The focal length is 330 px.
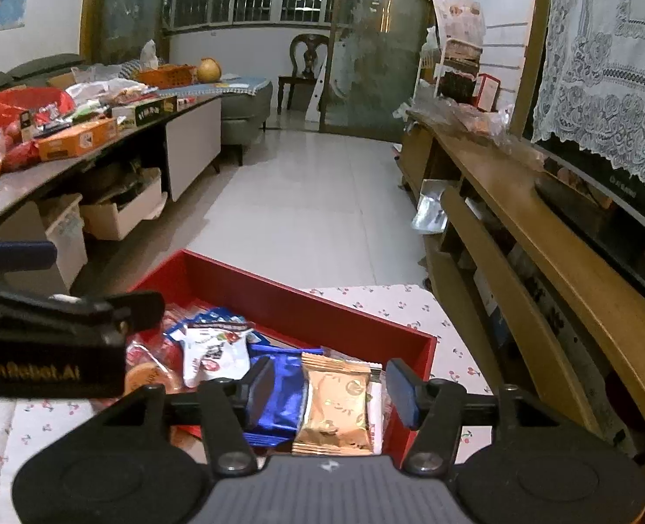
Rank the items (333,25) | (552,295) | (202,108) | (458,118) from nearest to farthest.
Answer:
(552,295)
(458,118)
(202,108)
(333,25)

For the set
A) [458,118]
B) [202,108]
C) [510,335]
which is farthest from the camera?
[202,108]

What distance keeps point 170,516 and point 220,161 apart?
1.802m

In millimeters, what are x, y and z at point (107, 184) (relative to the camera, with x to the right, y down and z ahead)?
(-598, -229, 749)

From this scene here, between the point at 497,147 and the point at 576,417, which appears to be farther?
the point at 497,147

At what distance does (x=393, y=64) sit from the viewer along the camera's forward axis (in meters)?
2.247

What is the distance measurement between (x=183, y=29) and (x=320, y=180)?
127.05 inches

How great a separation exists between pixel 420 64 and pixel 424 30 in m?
0.790

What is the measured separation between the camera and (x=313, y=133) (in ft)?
7.816

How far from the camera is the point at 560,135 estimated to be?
54.8cm

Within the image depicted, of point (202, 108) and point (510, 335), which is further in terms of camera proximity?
point (202, 108)

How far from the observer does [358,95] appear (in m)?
2.417

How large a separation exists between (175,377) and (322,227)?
952 millimetres

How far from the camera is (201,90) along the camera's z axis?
1.295m

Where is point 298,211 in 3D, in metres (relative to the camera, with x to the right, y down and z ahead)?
(-0.093, -0.196, 1.246)

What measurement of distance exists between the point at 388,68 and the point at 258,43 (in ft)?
5.780

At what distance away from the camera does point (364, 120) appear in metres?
2.509

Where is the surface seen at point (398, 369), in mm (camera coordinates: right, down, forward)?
(29, 41, 118)

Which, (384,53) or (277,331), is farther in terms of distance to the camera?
(384,53)

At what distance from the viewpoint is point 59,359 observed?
63 millimetres

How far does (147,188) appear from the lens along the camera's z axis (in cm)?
81.6

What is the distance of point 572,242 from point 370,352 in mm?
372

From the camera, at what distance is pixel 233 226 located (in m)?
1.108
